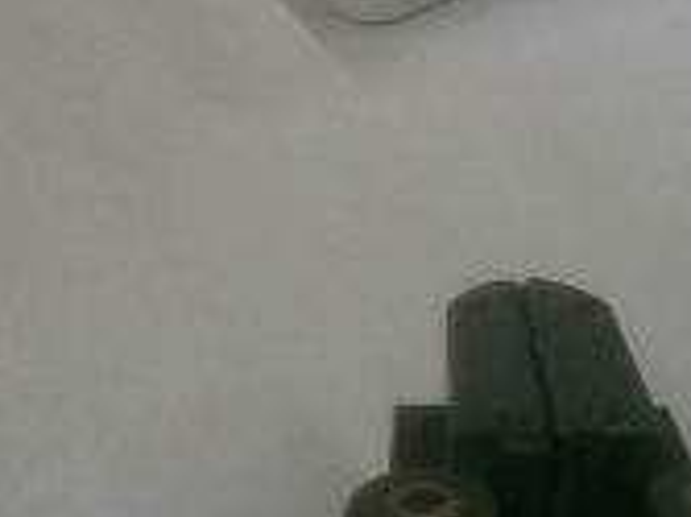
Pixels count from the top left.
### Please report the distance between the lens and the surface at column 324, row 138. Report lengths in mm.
It's about 193 millimeters away.

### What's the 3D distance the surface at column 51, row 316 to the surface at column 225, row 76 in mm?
Best guess: 65 millimeters.

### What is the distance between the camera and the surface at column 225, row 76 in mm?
Somewhere near 202 millimeters.

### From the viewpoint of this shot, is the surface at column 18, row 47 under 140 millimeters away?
no

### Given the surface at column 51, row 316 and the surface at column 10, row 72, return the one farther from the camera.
The surface at column 10, row 72 is further away.

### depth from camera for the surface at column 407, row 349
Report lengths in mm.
Depth: 168 millimeters.

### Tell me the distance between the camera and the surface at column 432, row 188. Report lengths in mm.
Roughly 187 millimeters.

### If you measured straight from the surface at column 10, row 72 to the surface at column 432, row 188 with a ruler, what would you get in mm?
Close to 95 millimeters.

